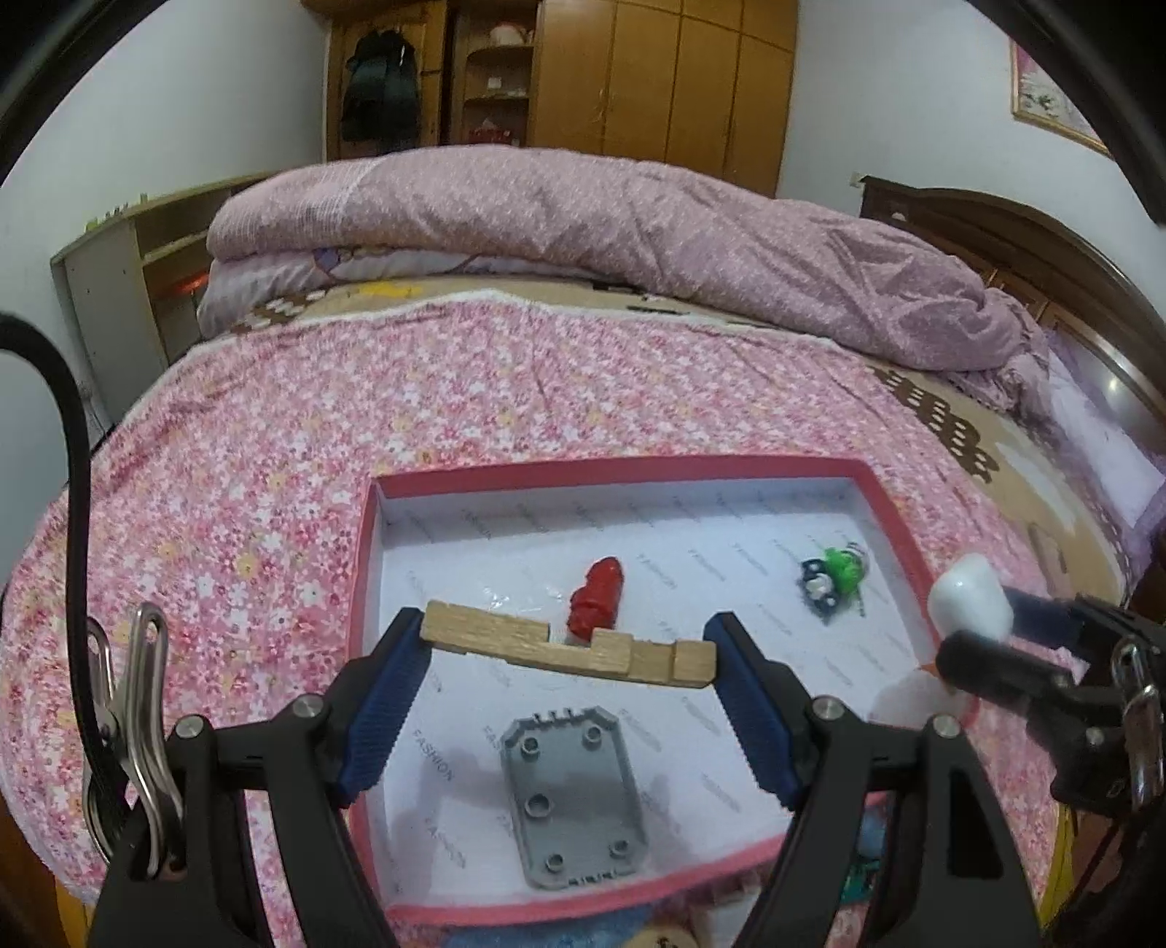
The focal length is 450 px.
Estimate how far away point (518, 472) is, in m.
0.20
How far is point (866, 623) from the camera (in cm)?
19.6
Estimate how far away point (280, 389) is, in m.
0.30
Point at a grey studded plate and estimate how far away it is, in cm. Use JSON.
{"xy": [573, 795], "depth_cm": 13.5}
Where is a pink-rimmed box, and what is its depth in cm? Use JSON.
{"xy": [620, 467], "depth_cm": 21.2}
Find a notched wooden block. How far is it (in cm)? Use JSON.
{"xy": [568, 654], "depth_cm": 10.5}
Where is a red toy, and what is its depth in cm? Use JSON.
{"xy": [600, 602], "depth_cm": 17.5}
